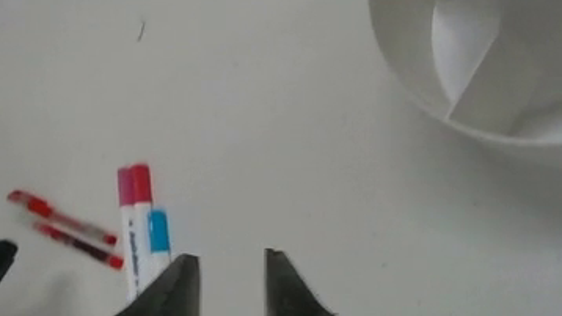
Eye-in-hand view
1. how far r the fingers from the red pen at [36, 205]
Approx. 427 mm.
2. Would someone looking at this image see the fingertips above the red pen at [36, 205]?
No.
